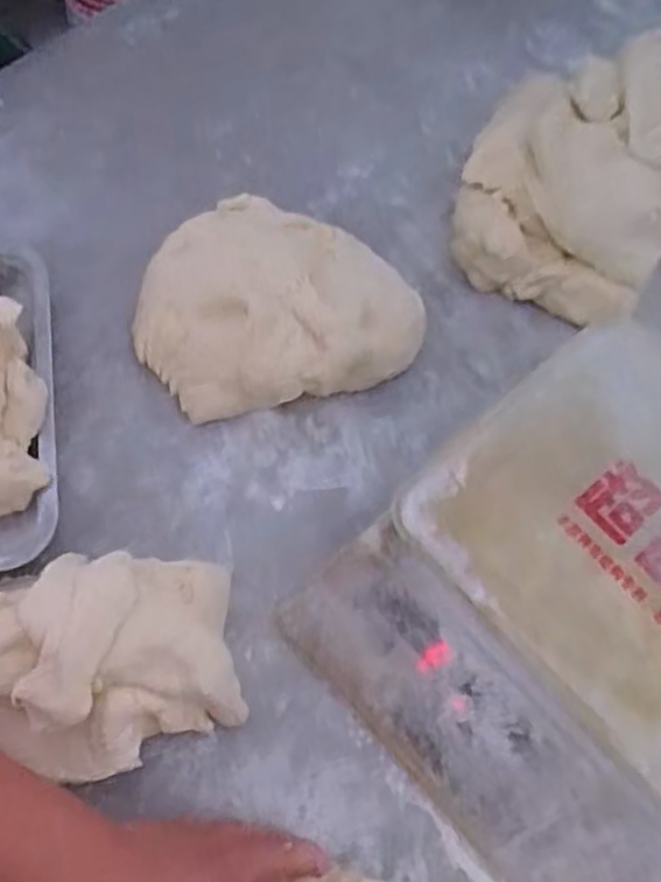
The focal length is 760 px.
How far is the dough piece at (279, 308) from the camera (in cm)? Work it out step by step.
Endpoints: (133, 313), (425, 311)
Physical size ≈ 22.3 cm
Size in the image = √((425 − 133)² + (313 − 311)²) = 292 px
Depth = focal length × physical size ÷ size in the image = 760 × 22.3 ÷ 292 = 58.0 cm
